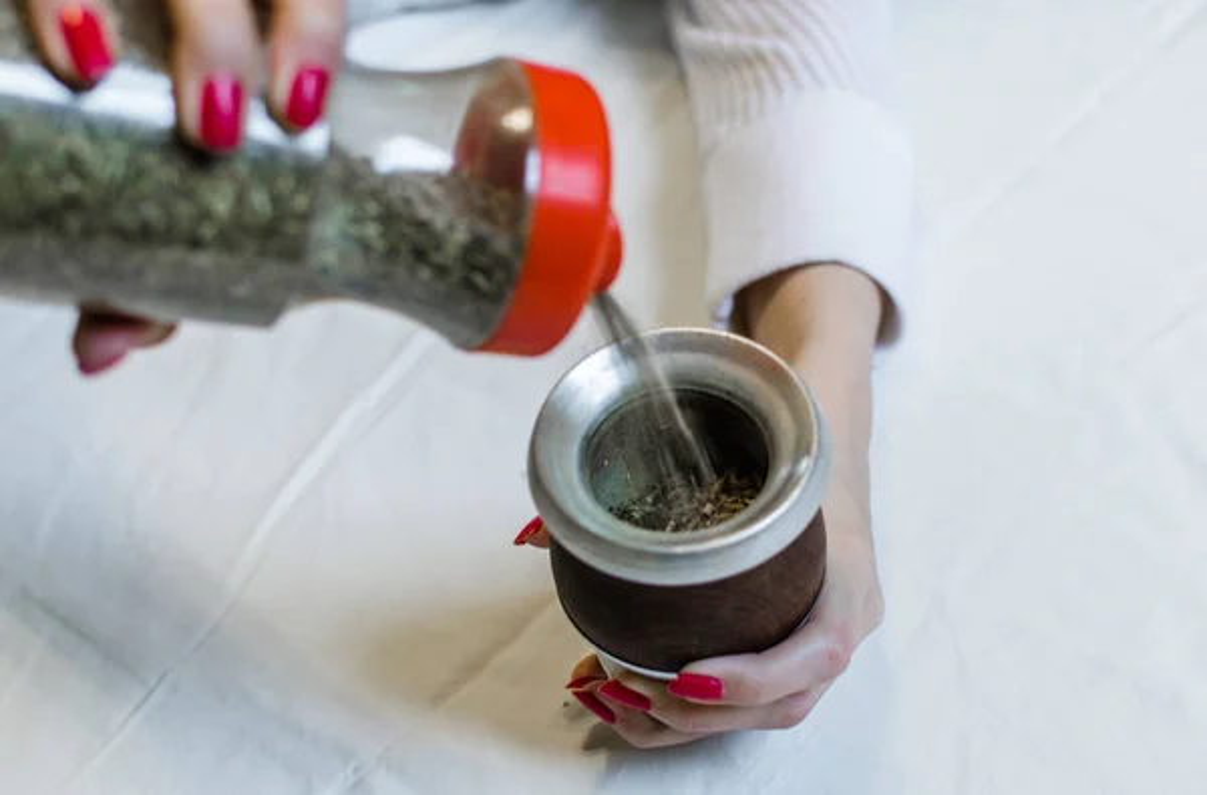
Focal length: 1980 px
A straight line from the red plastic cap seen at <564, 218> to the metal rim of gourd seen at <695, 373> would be 91 mm long.
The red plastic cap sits 523 mm from the camera.
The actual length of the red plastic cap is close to 74 mm.
